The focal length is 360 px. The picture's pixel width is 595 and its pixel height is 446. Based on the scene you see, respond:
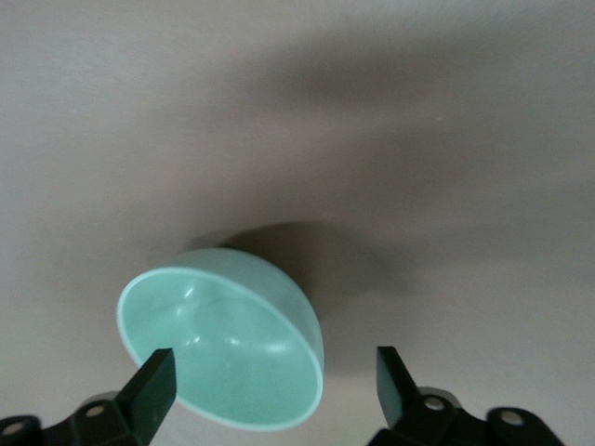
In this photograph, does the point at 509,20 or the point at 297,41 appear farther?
the point at 297,41

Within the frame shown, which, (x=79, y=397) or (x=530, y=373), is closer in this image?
(x=530, y=373)

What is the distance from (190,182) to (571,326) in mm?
240

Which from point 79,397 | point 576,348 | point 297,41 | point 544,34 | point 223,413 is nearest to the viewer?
point 544,34

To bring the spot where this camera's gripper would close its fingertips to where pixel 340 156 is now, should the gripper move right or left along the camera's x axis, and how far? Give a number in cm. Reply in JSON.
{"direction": "right", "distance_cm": 3.3}

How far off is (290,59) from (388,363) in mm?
144

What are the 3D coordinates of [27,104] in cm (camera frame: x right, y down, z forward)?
(-18.0, -7.9, 23.5)

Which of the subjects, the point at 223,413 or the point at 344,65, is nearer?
the point at 344,65

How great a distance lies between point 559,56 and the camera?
14.6 centimetres

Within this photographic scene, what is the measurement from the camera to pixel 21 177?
10.63 inches

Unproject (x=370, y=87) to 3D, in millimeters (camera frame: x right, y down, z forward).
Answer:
(34, -66, 172)

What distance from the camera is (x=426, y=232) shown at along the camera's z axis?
0.653ft

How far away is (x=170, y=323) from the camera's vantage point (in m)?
0.27

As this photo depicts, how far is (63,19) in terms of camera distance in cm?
20.0

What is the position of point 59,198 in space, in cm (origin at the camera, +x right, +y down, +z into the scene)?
(-18.1, -2.0, 26.9)

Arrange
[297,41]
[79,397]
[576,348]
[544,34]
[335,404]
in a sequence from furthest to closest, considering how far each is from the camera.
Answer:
[79,397] → [335,404] → [576,348] → [297,41] → [544,34]

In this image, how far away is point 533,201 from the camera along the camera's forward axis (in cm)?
17.5

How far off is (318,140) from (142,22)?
0.11m

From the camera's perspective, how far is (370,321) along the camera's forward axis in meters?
0.24

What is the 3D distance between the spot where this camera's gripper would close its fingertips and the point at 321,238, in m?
0.08

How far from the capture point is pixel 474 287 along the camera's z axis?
206mm

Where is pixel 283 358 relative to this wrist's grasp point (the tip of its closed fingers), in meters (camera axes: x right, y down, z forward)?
(-0.001, 0.036, 0.092)

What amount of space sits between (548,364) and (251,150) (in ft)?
0.72

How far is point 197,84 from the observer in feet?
0.64

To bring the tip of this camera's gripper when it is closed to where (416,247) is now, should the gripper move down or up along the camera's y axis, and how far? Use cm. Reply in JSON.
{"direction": "up", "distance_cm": 4.7}

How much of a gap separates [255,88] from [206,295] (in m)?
0.15

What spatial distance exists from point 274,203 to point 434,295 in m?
0.11
